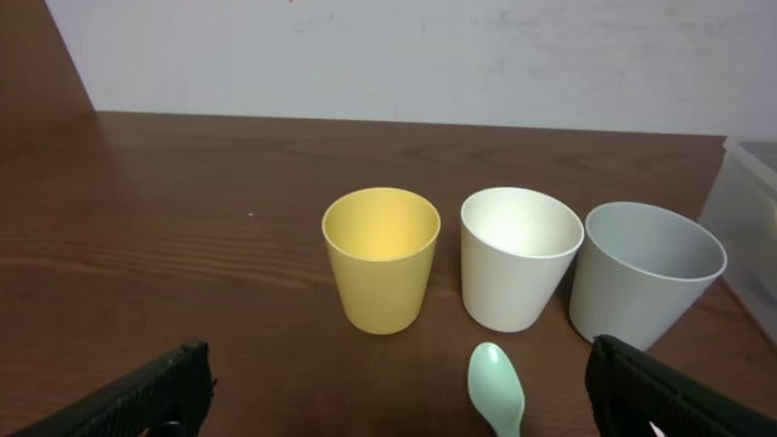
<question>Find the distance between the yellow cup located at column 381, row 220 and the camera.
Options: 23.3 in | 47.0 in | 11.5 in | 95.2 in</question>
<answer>11.5 in</answer>
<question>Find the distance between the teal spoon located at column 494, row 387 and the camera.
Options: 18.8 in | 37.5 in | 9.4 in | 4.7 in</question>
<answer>9.4 in</answer>
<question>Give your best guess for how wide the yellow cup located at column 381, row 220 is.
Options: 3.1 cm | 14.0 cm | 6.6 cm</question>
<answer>6.6 cm</answer>
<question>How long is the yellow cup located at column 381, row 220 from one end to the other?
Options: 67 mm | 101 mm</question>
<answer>101 mm</answer>
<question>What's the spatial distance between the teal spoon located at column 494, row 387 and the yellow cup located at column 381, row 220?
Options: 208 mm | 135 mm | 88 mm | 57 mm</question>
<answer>135 mm</answer>
